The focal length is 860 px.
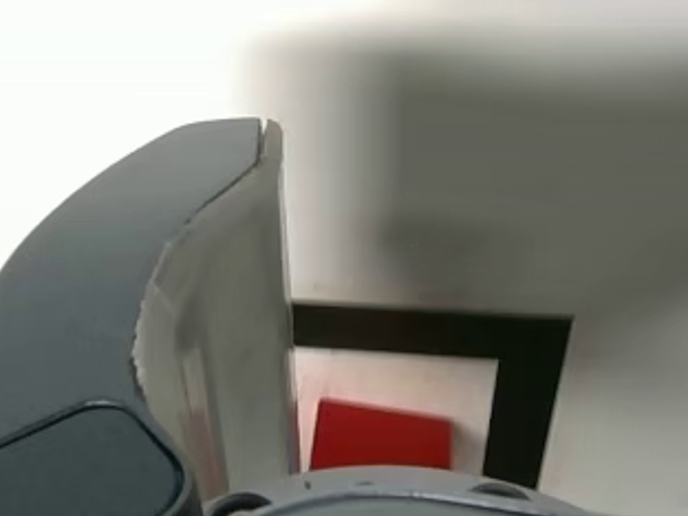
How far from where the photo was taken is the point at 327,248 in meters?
0.232

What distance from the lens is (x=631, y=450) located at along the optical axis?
269 millimetres

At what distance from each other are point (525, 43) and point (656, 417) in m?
0.126

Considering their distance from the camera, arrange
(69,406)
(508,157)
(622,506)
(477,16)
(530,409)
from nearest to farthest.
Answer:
(69,406)
(477,16)
(508,157)
(530,409)
(622,506)

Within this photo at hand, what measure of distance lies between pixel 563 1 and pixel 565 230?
0.200 ft

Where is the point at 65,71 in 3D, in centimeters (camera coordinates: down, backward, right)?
(-4.6, -20.6, -6.9)

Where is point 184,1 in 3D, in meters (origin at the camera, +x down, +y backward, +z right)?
(-0.059, -0.193, -0.037)

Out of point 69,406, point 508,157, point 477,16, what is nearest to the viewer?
point 69,406

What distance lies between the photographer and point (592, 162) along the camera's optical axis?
0.691ft

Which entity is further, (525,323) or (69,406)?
(525,323)

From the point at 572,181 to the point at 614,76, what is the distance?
1.13 inches

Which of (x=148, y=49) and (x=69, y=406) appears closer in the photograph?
(x=69, y=406)

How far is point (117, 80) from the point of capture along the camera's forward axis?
0.206 metres

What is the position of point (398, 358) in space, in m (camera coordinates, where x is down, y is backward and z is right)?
(0.029, -0.254, 0.015)

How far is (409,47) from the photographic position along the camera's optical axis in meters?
0.196

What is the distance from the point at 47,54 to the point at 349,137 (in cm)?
7.7

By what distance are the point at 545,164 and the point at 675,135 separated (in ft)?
0.097

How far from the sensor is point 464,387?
259 mm

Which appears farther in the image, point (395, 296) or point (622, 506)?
point (622, 506)

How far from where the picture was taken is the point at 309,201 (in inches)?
8.81

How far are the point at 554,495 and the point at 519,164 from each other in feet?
0.407

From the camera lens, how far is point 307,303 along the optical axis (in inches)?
9.63

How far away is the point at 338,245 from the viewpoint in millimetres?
231
